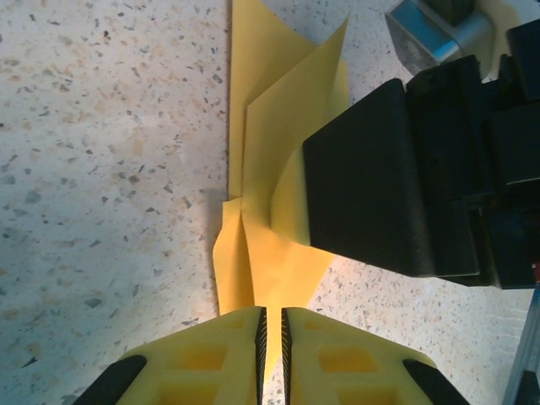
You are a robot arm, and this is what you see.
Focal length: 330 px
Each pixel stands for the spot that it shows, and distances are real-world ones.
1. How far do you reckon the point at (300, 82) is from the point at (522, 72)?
4.2 in
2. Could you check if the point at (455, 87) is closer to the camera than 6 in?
yes
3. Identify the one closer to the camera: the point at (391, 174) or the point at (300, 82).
the point at (391, 174)
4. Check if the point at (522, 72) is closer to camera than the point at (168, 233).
yes
